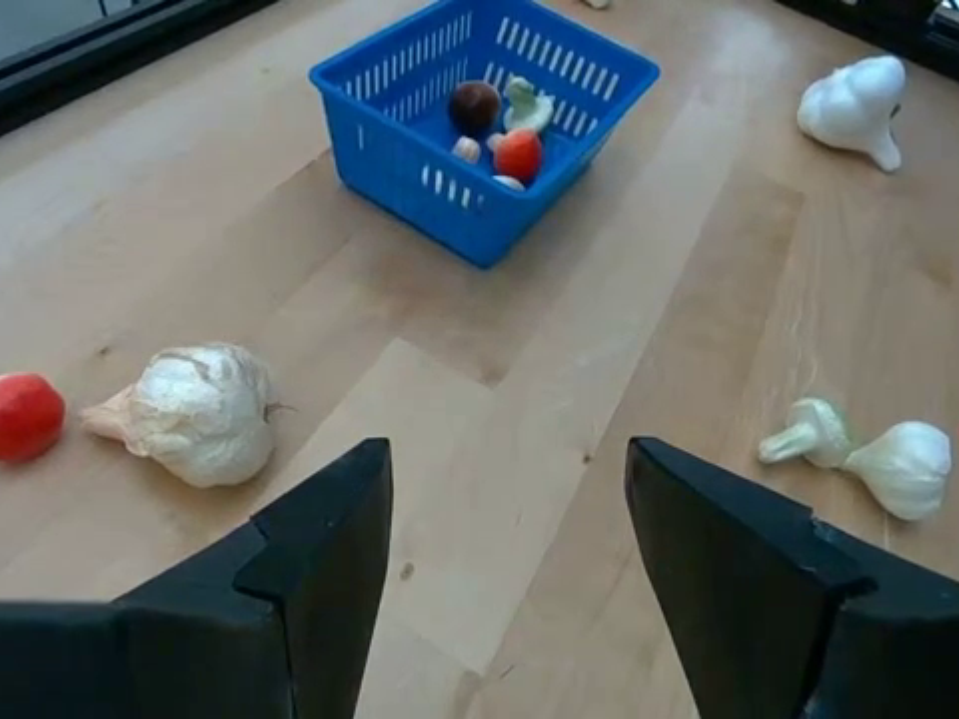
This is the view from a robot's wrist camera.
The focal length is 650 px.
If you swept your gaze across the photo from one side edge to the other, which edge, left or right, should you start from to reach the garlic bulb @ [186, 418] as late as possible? right
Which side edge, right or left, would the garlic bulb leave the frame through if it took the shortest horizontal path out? left
